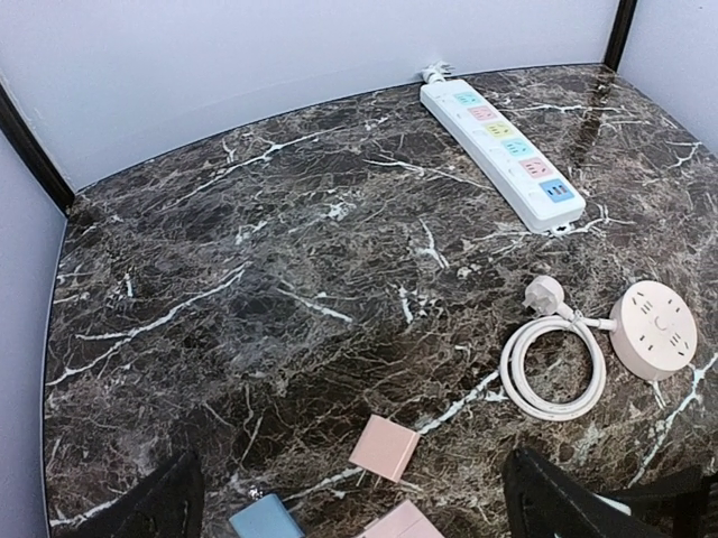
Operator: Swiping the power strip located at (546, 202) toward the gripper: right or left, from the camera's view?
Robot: left
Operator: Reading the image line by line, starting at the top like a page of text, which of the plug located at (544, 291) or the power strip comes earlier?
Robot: the power strip
